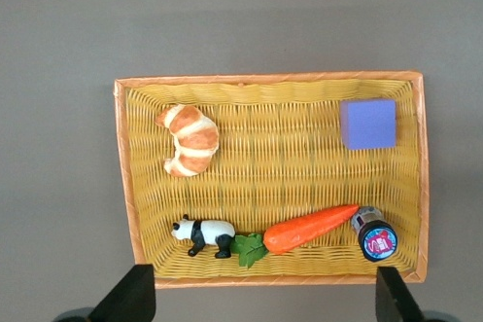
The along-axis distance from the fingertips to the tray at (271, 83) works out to 33.1 cm.
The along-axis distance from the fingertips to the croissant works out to 33.5 cm.
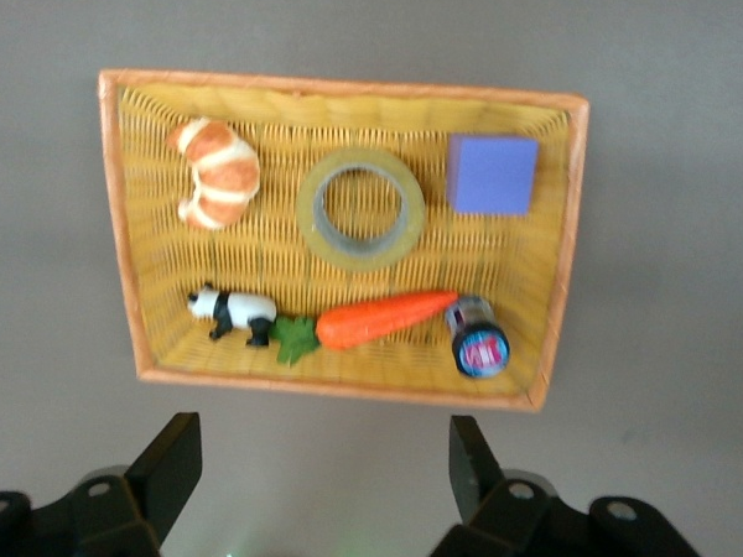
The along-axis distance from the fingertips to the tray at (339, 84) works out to 23.2 cm.
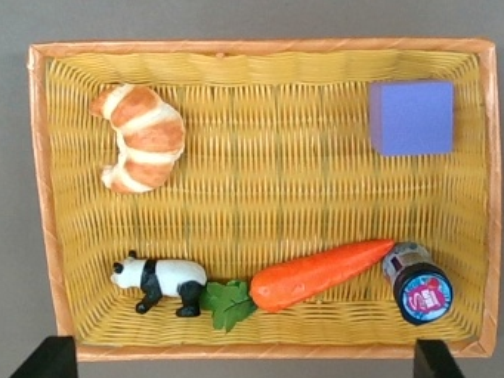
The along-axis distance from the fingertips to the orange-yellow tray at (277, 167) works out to 39.1 cm.
